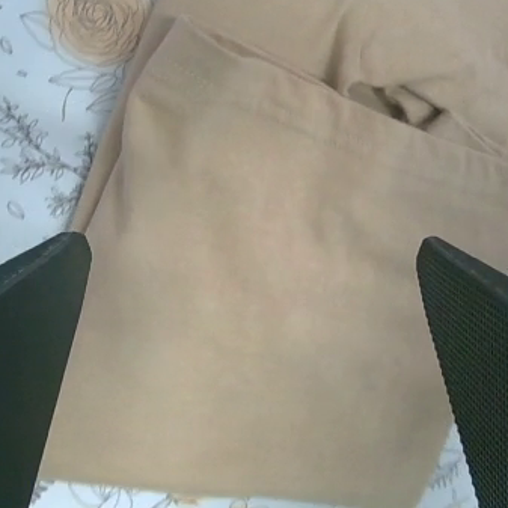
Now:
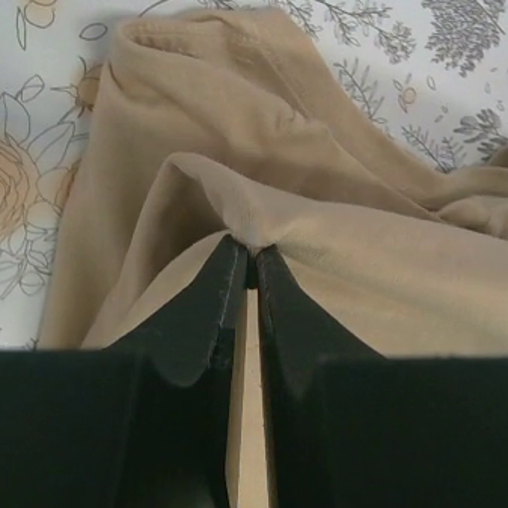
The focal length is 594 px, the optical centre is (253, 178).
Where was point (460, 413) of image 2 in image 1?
on the gripper
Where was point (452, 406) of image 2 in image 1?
on the gripper
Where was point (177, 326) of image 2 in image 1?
on the gripper
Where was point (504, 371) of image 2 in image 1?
on the gripper
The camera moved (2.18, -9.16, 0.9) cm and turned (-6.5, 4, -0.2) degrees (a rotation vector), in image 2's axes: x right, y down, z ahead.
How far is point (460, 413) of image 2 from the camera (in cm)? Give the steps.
In image 1: it moves with the camera, so can't triangulate
Depth by eye ≈ 3.1 cm
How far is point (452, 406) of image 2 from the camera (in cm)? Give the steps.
In image 1: it moves with the camera, so can't triangulate
Depth by eye ≈ 3.1 cm
